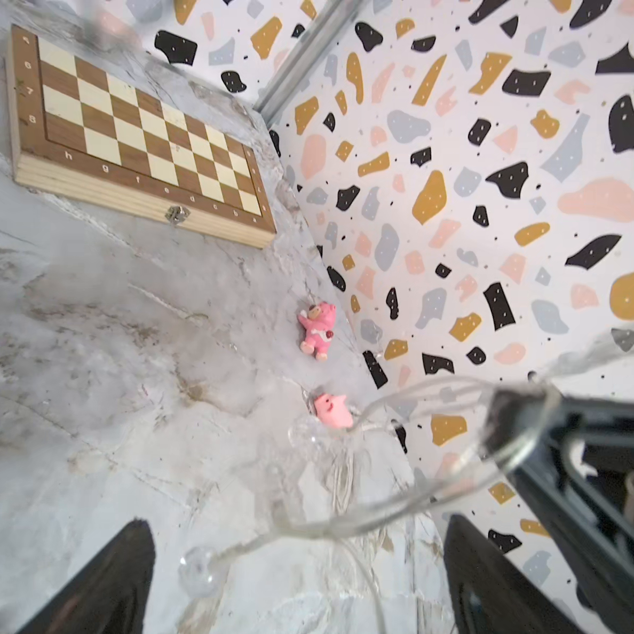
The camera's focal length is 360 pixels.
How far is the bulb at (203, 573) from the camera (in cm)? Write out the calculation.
Physical span ~ 3.3 cm
Edges: (185, 554), (217, 589)
Span in the image = sqrt((217 - 185)**2 + (589 - 554)**2) = 47 px
Distance from the camera = focal length * physical span / span in the image = 360 * 3.3 / 47 = 25.3 cm
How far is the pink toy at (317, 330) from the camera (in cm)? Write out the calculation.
Physical span ~ 5.8 cm
Edges: (317, 305), (317, 358)
Span in the image = 358 - 305 = 53 px
Distance from the camera = focal length * physical span / span in the image = 360 * 5.8 / 53 = 39.4 cm
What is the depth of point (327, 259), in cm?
57.7
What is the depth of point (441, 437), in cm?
49.8
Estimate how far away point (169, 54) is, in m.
0.465
